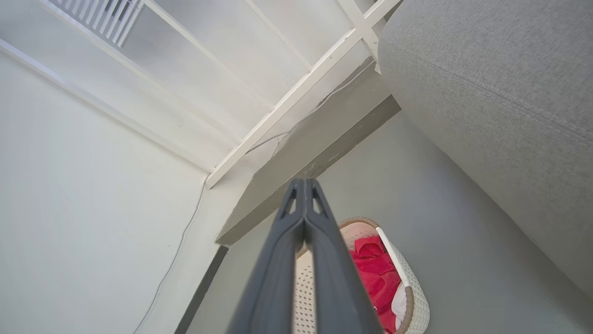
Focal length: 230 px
> Please compute the straight-line distance between the surface at 190,232 and the sofa at 486,93.
About 105.6 cm
> Depth to the surface at 59,281, please.
About 72.0 cm
> Looking at this photo, what's the depth of the sofa at 486,93?
About 21.2 cm
> Kindly provide the distance between the surface at 59,281 and the surface at 319,106.
About 112.5 cm
> Find out if the surface at 71,69 is farther than 30 cm from the camera
Yes
